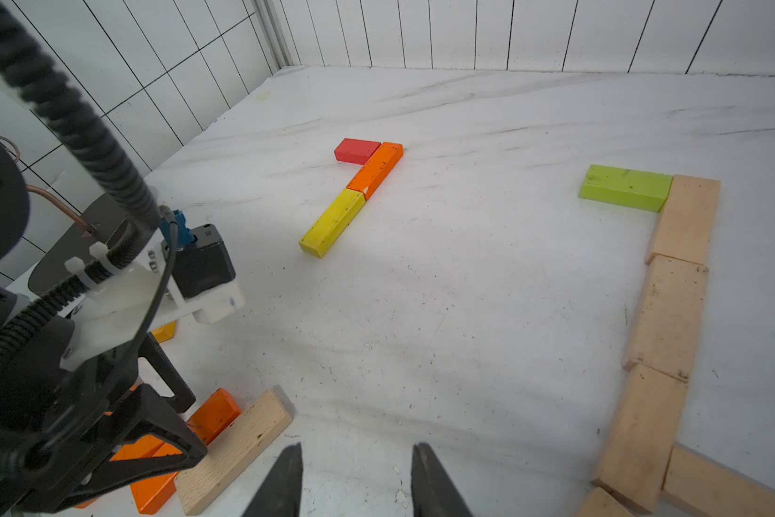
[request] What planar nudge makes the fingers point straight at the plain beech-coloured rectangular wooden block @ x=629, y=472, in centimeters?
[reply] Right: 14.7 cm, then down: 7.4 cm
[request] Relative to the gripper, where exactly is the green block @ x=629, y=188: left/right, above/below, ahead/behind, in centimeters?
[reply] Right: 23.5 cm, then up: 3.2 cm, then forward: 21.7 cm
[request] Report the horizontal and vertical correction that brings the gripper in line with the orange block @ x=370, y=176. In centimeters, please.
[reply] Right: 1.4 cm, then up: 2.2 cm
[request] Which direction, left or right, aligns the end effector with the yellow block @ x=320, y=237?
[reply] Left
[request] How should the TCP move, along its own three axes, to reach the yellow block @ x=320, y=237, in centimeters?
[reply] Left: 4.1 cm, then down: 2.5 cm, then forward: 26.0 cm
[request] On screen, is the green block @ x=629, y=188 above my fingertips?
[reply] Yes
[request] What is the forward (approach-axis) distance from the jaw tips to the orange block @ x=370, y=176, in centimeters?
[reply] 32.8 cm
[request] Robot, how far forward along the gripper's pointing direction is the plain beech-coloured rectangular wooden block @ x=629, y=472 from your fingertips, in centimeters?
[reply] 4.8 cm
